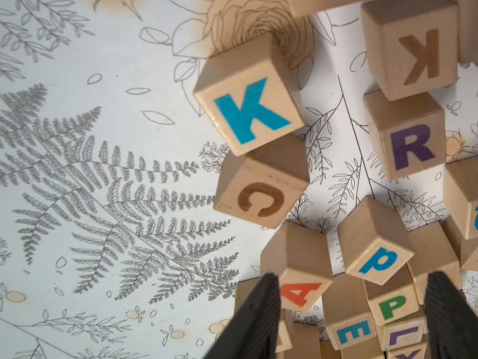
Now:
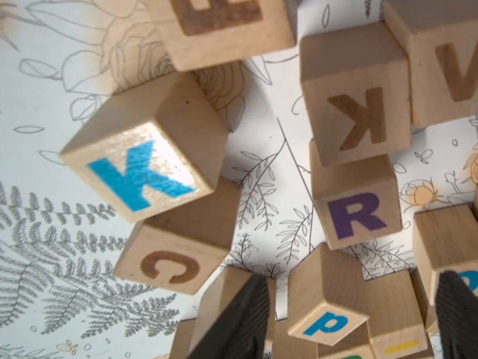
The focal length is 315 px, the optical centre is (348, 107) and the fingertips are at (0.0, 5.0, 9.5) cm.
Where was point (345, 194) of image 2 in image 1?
[404, 126]
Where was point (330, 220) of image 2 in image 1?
[391, 151]
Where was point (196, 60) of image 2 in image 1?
[308, 8]
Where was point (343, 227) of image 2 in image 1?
[400, 158]
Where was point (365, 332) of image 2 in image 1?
[408, 272]
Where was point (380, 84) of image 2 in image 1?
[437, 26]
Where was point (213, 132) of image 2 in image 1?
[291, 86]
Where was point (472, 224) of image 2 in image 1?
out of view
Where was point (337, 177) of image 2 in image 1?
[398, 111]
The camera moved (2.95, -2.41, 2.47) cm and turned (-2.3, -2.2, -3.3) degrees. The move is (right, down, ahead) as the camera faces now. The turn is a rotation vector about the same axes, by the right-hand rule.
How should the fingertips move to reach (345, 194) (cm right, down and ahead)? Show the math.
Match in image 1: (404, 126)
Lens distortion: small
Corrected for the turn = (404, 126) rotated by (2.3, 2.2, 3.3) degrees = (416, 117)
Disparity in y = 117 - 194 = -77 px
Pixels from centre = 117 - 107 = 10 px
Depth = (focal length * move down - pixels from centre * move ahead) / disparity = (315 * (-2.41) - 10 * 2.47) / (-77) = (-759.15 - 24.7) / (-77) = -783.85 / (-77) = 10.2 cm
Right of the camera = (x - centre x) * depth / focal length = (345 - 348) * 10.2 / 315 = -0.1 cm
Down from the camera = (y - centre y) * depth / focal length = (194 - 107) * 10.2 / 315 = 2.8 cm
From the fingertips = (right, down, depth) - fingertips = (-0.1, 2.8, 10.2) - (0.0, 5.0, 9.5) = (-0.1, -2.2, 0.7) cm
Between the fingers? no
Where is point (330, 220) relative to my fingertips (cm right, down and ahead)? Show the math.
Match in image 1: (391, 151)
Lens distortion: small
Corrected for the turn = (391, 151) rotated by (2.3, 2.2, 3.3) degrees = (401, 141)
Disparity in y = 141 - 220 = -79 px
Pixels from centre = 141 - 107 = 34 px
Depth = (focal length * move down - pixels from centre * move ahead) / disparity = (315 * (-2.41) - 34 * 2.47) / (-79) = (-759.15 - 83.98) / (-79) = -843.13 / (-79) = 10.7 cm
Right of the camera: about -0.6 cm
Down from the camera: about 3.6 cm
From the fingertips = (right, down, depth) - fingertips = (-0.6, 3.6, 10.7) - (0.0, 5.0, 9.5) = (-0.6, -1.4, 1.2) cm
Between the fingers? no
